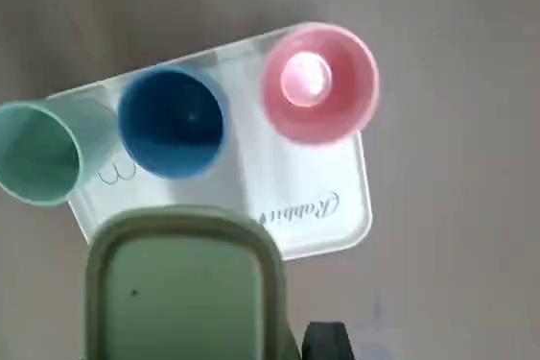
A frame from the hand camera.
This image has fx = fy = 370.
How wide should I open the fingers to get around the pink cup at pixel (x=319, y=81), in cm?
around 7.6 cm
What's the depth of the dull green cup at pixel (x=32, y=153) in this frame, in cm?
around 31.9 cm
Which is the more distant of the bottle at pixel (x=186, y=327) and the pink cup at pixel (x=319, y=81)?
the pink cup
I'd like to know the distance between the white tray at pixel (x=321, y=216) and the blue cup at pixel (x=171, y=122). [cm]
around 17.8 cm
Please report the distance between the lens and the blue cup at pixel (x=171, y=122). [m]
around 0.343 m
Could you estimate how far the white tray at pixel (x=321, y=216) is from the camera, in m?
around 0.390 m
